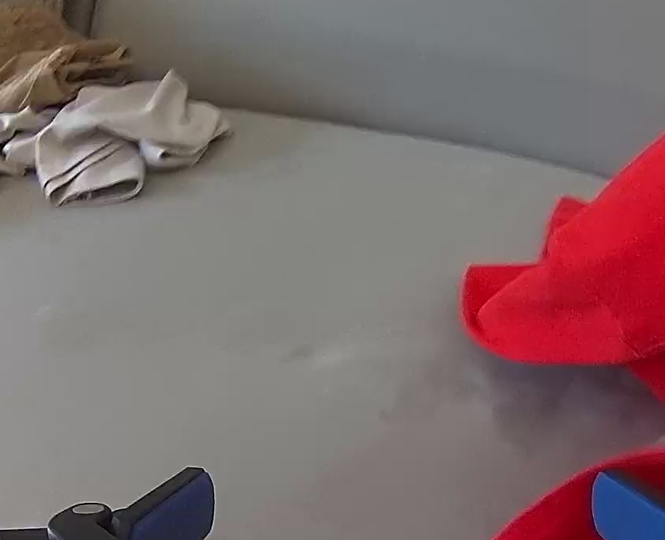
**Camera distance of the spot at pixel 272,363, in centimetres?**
It's about 36.1 centimetres away.

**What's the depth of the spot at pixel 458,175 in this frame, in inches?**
It's 21.8 inches away.

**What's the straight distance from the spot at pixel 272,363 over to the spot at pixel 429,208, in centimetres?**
22.0 centimetres or so.

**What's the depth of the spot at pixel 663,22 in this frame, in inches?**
About 20.8 inches.

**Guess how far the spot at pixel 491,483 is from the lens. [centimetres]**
Roughly 29.7 centimetres from the viewpoint.

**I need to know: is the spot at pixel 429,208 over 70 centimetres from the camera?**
No.

